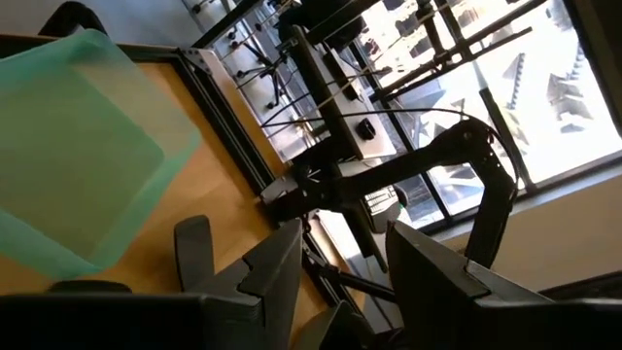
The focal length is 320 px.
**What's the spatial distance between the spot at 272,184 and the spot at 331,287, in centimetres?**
26.0 cm.

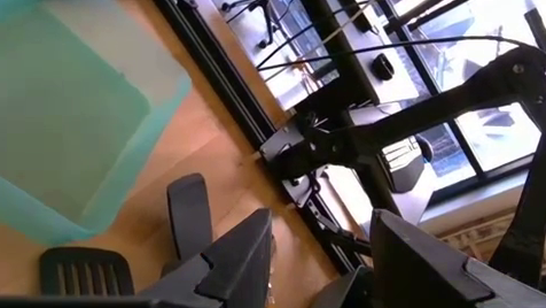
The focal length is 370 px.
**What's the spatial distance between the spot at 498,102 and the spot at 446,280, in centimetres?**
49.2 cm.

